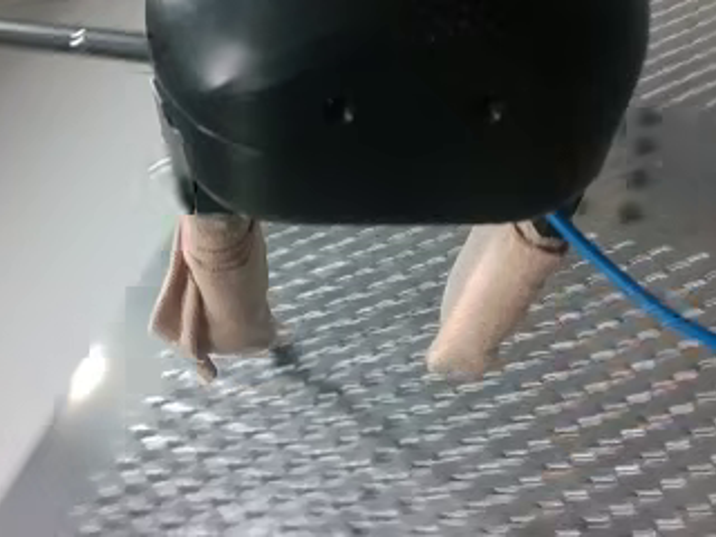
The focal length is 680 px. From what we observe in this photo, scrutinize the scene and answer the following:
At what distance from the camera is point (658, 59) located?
19.89 inches

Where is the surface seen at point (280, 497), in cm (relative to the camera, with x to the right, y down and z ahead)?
(-3.9, 11.6, 34.0)

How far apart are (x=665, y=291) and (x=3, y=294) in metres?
0.42

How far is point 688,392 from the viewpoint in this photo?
34.6 cm

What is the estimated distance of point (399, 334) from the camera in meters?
0.39

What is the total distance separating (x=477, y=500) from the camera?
32.6 centimetres

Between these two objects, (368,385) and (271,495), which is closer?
(271,495)

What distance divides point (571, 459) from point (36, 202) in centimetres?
41.7

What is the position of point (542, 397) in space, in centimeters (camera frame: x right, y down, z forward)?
(9.5, 6.6, 35.5)

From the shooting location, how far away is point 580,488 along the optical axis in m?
0.32

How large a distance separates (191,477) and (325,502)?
0.245 feet

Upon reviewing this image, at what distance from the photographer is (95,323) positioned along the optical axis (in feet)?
1.41

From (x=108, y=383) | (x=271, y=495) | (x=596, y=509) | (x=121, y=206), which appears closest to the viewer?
(x=596, y=509)

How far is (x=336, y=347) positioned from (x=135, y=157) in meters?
0.26

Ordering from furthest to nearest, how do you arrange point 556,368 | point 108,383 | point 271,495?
point 108,383
point 556,368
point 271,495

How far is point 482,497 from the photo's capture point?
1.072 feet

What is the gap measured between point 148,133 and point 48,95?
0.13m

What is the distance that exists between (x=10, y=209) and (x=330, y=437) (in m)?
0.32

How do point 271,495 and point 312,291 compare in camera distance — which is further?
point 312,291

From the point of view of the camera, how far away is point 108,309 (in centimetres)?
43.5

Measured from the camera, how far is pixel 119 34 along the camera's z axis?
0.68 m

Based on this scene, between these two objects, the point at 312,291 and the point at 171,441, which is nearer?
the point at 171,441

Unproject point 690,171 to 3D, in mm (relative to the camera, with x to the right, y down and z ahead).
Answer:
(204, -60, 435)
